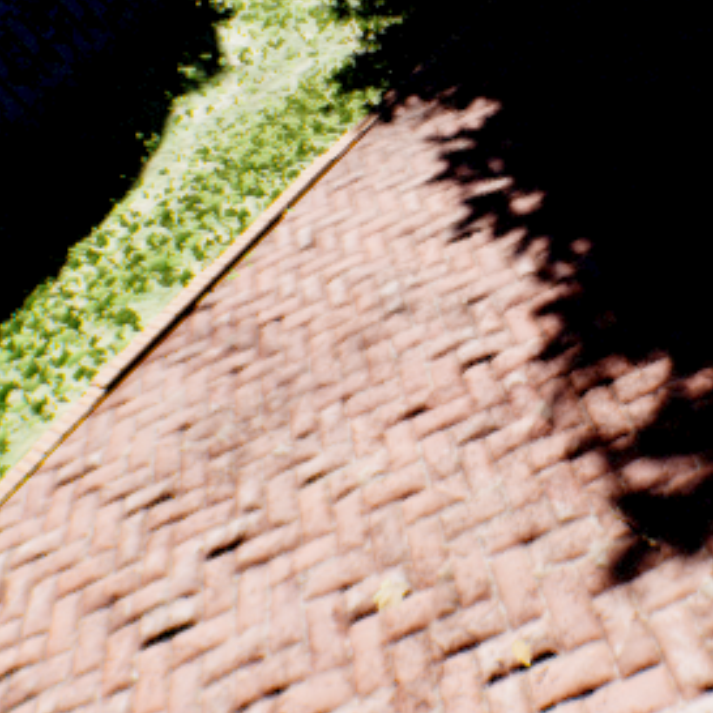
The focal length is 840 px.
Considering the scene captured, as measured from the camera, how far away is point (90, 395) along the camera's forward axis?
6.27 m

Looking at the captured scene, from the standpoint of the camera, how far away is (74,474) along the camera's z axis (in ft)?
19.0

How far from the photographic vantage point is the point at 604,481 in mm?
3768

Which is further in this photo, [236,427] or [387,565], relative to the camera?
[236,427]

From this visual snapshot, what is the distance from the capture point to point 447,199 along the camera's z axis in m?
5.93

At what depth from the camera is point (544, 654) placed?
3441 mm

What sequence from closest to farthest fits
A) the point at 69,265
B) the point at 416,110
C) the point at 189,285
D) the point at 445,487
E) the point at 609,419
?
the point at 609,419 → the point at 445,487 → the point at 189,285 → the point at 416,110 → the point at 69,265

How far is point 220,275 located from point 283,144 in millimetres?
1979

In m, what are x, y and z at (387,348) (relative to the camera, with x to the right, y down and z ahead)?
(0.21, -0.07, 5.13)

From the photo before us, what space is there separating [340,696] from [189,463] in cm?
190

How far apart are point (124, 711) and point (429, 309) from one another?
2.38 metres

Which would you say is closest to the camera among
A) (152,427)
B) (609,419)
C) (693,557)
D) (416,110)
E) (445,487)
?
(693,557)

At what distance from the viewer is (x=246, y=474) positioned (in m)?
5.01

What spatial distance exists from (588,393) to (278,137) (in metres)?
4.99

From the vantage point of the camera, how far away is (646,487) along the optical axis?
3.64m

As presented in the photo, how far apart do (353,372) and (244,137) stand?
4.11m

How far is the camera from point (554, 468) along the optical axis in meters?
3.95

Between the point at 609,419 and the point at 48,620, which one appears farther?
the point at 48,620

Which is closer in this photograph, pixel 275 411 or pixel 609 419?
pixel 609 419

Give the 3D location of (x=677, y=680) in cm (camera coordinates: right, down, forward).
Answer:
(115, 113, 310)

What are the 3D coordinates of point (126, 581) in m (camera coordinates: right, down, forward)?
(-1.08, 1.05, 4.92)

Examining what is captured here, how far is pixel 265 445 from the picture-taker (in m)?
5.09

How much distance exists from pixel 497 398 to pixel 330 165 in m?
3.36
